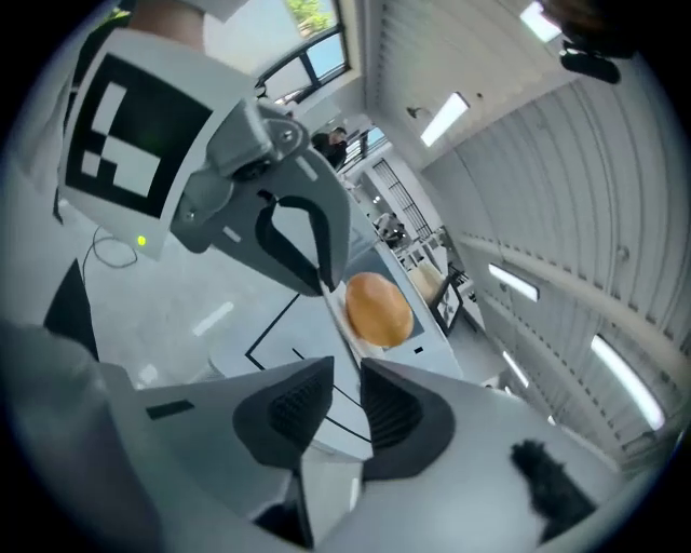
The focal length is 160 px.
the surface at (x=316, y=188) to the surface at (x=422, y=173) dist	380.9 cm
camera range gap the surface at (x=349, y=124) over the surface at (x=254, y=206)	281.1 cm
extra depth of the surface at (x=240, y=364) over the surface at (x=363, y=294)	4.4 cm
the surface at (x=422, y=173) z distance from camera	287.5 cm
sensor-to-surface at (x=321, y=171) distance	8.5 cm
